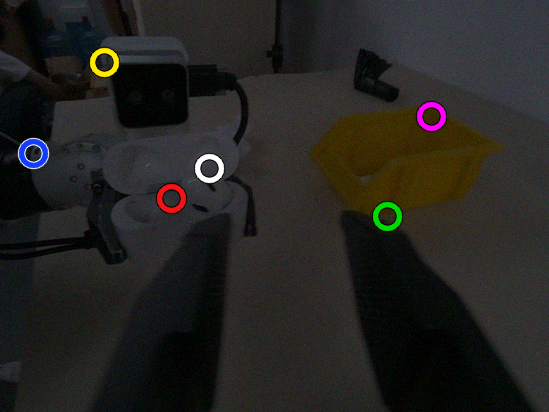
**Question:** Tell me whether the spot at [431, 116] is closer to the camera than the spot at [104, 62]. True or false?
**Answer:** False.

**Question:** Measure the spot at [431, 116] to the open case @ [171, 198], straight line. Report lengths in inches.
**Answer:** 16.4

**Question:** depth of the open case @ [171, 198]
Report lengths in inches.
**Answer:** 6.0

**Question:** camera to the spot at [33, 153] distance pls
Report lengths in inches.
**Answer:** 10.5

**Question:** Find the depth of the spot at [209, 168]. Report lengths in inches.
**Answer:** 6.3

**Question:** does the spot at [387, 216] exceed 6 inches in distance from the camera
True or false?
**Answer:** True.

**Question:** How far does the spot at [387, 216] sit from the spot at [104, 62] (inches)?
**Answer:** 12.1

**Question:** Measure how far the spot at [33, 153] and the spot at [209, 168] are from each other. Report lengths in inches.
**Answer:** 7.6

